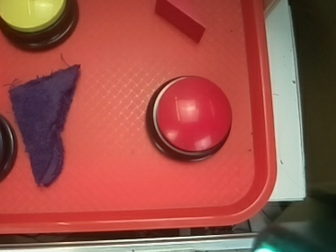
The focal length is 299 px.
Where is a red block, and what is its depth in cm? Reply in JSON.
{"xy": [180, 17], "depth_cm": 30.2}
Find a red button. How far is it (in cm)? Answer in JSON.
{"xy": [192, 116], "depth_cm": 28.2}
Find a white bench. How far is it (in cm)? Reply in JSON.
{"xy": [285, 83], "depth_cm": 32.8}
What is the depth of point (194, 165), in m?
0.313
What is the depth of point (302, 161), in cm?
32.1
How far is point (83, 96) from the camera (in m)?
0.315
